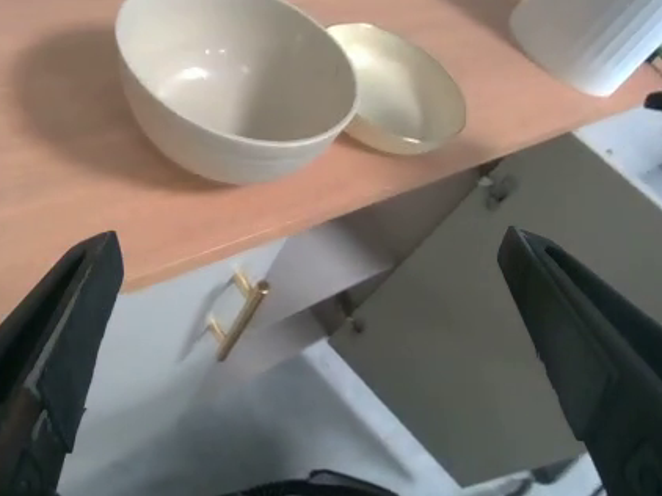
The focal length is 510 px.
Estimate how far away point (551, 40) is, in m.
0.551
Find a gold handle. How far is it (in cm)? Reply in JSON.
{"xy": [254, 292], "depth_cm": 40.2}
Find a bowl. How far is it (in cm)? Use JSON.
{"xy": [237, 74], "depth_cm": 35.5}
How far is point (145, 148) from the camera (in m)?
0.306
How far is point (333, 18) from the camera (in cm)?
48.4
